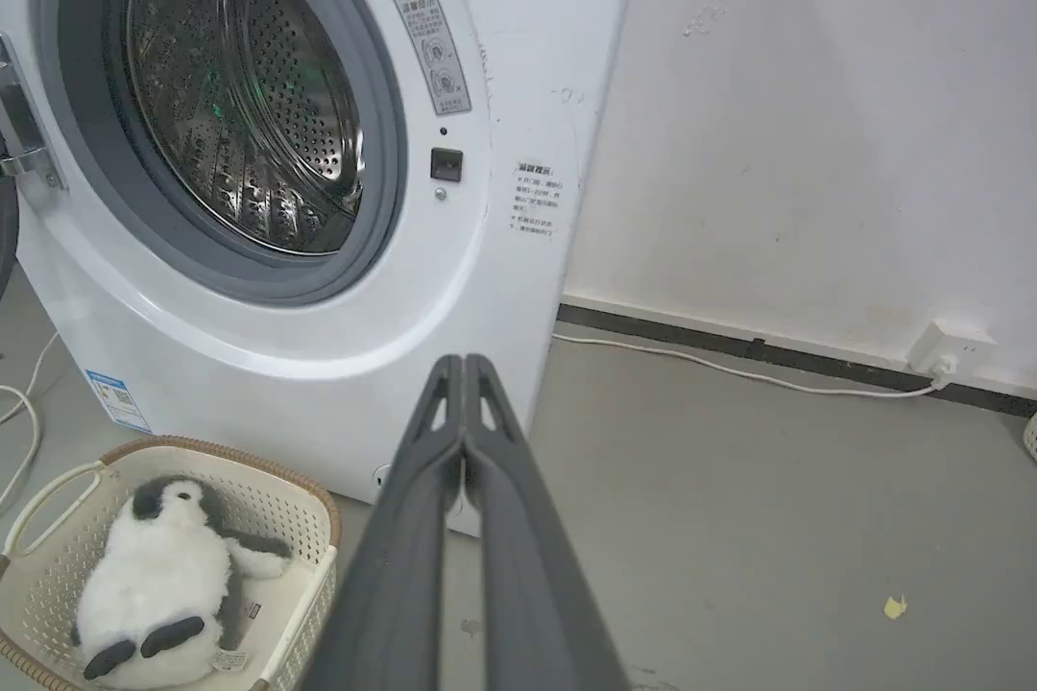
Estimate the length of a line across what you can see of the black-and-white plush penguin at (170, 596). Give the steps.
True size ≈ 17.1 cm
Opposite edges: (104, 554), (238, 640)
Size in the image = √((238 − 104)² + (640 − 554)²) = 159 px
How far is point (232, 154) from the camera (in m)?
0.502
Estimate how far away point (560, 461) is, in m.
0.726
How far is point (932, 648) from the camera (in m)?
0.517
